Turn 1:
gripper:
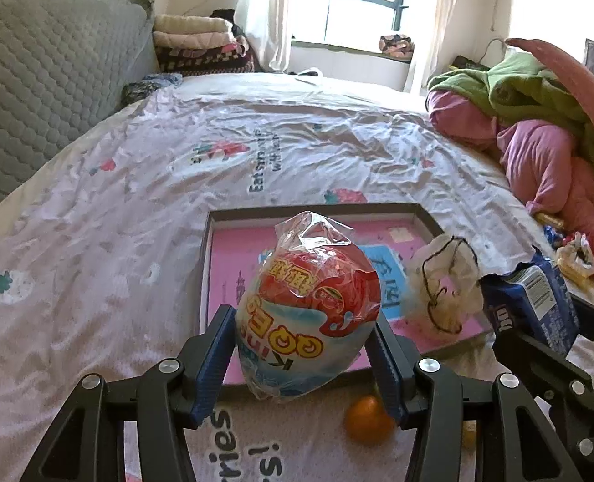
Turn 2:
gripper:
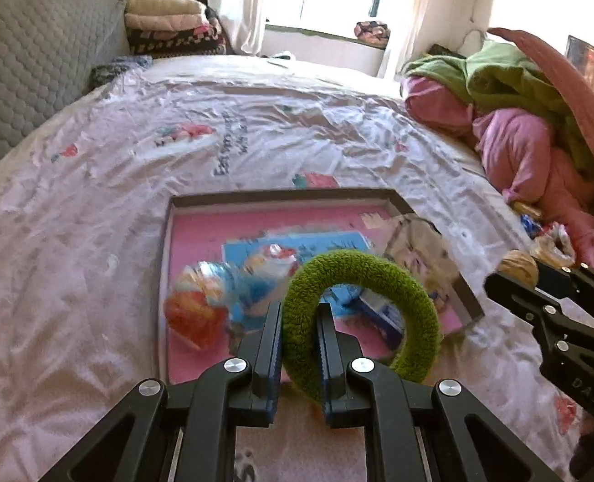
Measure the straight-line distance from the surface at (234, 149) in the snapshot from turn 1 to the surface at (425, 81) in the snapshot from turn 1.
107.1 in
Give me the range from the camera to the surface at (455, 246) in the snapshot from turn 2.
14.2 in
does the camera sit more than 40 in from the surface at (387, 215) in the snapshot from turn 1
No
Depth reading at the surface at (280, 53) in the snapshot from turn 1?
82.8 in
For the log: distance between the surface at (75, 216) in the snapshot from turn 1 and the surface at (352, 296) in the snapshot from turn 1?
17.5 in
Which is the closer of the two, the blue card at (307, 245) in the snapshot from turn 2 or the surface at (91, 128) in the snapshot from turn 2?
The blue card at (307, 245) in the snapshot from turn 2
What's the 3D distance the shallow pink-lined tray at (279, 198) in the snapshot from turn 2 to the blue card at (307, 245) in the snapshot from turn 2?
2.9 in
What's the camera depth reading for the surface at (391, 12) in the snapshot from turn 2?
87.1 in
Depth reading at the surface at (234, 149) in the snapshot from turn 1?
21.3 in
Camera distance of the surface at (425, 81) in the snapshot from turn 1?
92.0 in
